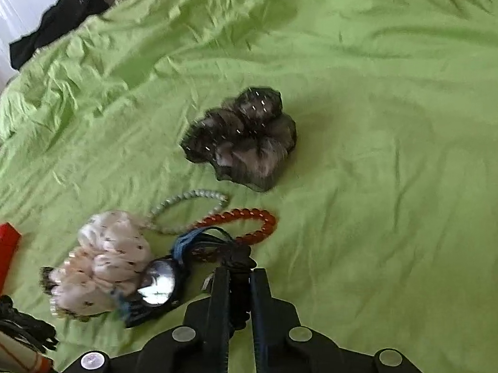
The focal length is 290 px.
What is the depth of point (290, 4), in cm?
36.9
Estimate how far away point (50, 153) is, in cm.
49.2
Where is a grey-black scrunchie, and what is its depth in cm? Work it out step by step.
Position in the image: (246, 138)
Edge pixels: (216, 179), (271, 88)
Apparent span = √((271 - 216)² + (179 - 88)²) = 106 px
Actual span ≈ 8.9 cm
Depth = focal length × actual span / apparent span = 290 × 8.9 / 106 = 24.3 cm
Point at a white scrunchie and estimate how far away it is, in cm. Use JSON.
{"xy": [107, 262], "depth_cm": 20.1}
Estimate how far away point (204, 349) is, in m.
0.076
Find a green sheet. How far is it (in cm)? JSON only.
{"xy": [432, 157], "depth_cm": 17.9}
